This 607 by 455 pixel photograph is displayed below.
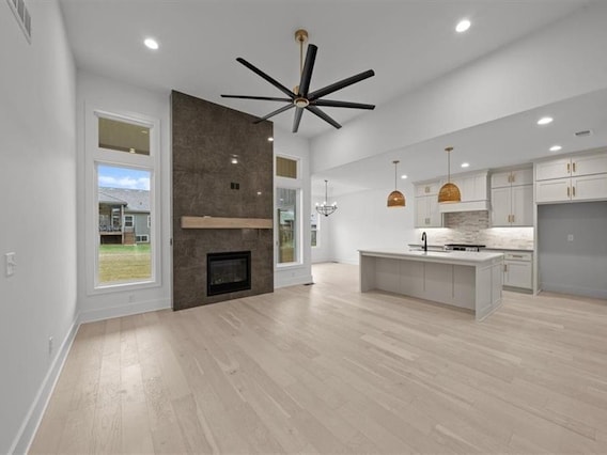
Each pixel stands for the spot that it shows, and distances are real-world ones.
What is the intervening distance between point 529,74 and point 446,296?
3.30 metres

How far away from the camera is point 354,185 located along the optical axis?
338 inches

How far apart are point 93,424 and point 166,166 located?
12.1ft

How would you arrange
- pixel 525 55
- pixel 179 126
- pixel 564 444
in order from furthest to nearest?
1. pixel 179 126
2. pixel 525 55
3. pixel 564 444

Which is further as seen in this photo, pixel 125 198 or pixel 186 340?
pixel 125 198

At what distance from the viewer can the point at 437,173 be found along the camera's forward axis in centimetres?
640

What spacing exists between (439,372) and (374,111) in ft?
13.8

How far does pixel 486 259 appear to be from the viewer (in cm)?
374

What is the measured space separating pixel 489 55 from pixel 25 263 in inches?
198

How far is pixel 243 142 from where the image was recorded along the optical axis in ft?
17.1

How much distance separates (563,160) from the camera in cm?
468

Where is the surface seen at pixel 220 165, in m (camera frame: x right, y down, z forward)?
(-1.52, -1.16, 4.91)

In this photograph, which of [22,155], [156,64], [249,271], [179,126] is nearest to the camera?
[22,155]

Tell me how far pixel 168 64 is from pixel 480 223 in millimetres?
7145

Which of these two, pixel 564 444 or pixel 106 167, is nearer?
pixel 564 444

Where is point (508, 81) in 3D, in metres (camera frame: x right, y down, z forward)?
(2.49, -1.76, 3.00)

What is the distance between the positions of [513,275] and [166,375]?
6.40 m

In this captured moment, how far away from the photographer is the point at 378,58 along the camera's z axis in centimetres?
335

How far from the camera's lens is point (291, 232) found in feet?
20.7

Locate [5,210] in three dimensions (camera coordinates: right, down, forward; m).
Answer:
(-1.70, -0.09, 1.58)

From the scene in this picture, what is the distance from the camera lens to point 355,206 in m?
10.5

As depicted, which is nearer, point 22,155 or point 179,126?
point 22,155

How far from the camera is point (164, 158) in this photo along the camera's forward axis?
4520mm
